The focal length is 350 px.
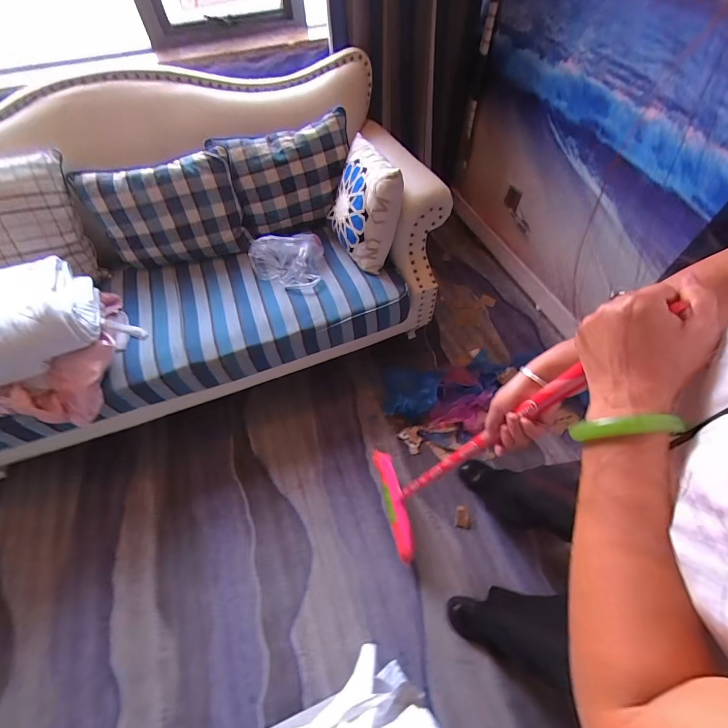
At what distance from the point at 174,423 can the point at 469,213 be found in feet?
5.190

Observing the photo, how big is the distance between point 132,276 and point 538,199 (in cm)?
157.2

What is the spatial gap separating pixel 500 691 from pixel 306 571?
60.7 cm

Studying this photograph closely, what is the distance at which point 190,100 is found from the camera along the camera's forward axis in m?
1.128

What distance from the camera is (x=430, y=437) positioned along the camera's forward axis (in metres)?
1.305

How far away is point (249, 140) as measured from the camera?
113.3cm

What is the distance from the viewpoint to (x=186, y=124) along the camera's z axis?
122.9cm

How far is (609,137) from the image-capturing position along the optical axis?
3.520ft

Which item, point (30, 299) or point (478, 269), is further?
point (478, 269)

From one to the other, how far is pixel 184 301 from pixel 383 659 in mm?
1250

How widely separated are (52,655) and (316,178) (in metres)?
1.662

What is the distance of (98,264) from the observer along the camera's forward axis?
3.974 feet

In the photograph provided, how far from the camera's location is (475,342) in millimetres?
1517

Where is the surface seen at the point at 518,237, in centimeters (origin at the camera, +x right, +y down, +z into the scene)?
(68.2, -55.8, 154.4)

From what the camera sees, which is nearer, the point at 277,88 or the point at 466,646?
the point at 466,646

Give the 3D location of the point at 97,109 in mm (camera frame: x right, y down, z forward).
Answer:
(-833, -795, 1092)

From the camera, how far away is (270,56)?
1.228 meters

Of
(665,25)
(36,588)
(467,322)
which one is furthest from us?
(467,322)

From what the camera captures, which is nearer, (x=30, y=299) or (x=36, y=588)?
(x=30, y=299)

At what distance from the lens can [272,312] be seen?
1162 mm

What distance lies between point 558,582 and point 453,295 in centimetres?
116.6

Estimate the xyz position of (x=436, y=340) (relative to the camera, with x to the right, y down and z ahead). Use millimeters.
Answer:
(344, -112, 1650)

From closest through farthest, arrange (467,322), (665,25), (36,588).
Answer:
(665,25)
(36,588)
(467,322)
